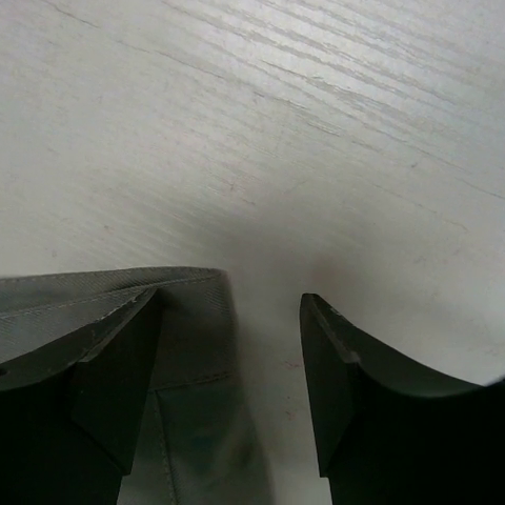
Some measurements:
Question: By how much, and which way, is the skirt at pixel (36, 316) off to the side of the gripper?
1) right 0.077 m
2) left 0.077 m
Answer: 2

